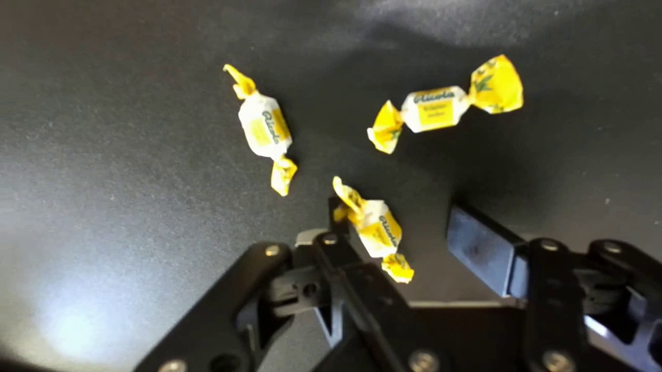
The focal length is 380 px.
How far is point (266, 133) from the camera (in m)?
0.153
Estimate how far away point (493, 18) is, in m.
0.138
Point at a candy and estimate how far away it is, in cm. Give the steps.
Location: (260, 115)
Edge pixels: (244, 75), (288, 188)
Size in pixels = sqrt((288 - 244)**2 + (188 - 75)**2) = 121 px
Real size ~ 5.1 cm
Distance from the camera = focal length * real size / size in pixels = 380 * 5.1 / 121 = 16.0 cm
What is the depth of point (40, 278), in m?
0.225
